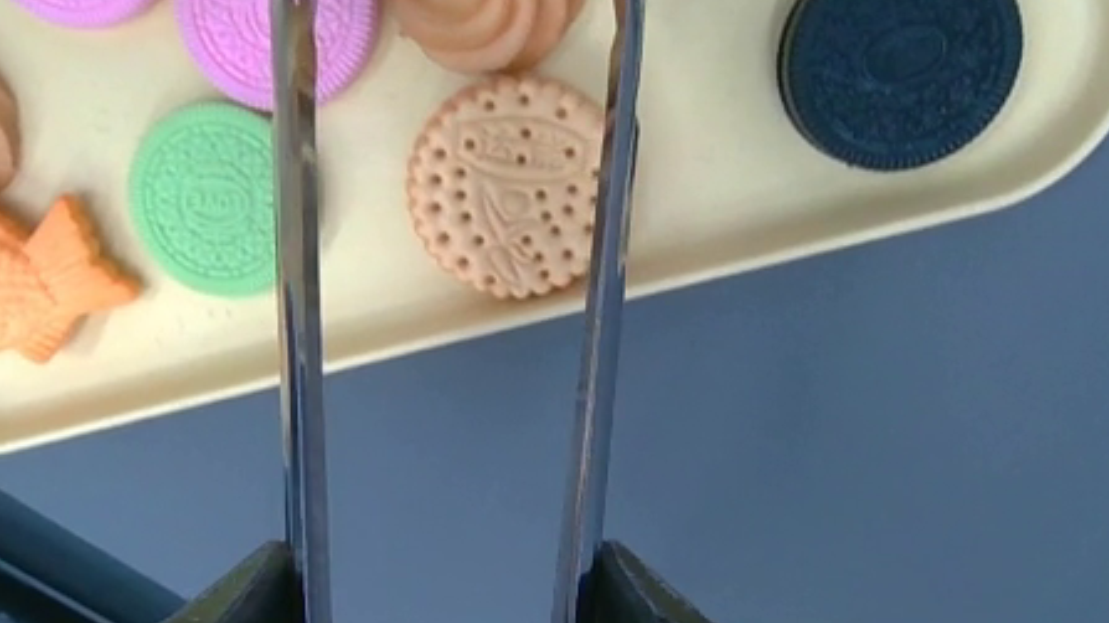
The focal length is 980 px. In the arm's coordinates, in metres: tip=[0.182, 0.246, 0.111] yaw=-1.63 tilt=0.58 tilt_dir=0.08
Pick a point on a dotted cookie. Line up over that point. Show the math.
Dotted cookie: at (509, 187)
Spot straight below the gripper: (483, 392)
Offset right in the picture ≈ 0.006 m
Offset up in the picture ≈ 0.051 m
Picture right, in the arm's axes = (cos(yaw), sin(yaw)) = (cos(-1.63), sin(-1.63)) = (-0.059, -0.998)
Picture up, in the arm's axes = (-sin(yaw), cos(yaw)) = (0.998, -0.059)
Move = offset right × picture right + offset up × picture up = 0.006 × (-0.059, -0.998) + 0.051 × (0.998, -0.059) = (0.051, -0.009) m
Goal = tip + move = (0.182, 0.246) + (0.051, -0.009) = (0.233, 0.237) m
Length of the move = √(0.051² + (-0.009)²) = 0.052 m
Lined up to begin with (within 0.02 m)? 0.052 ≥ 0.02, so no
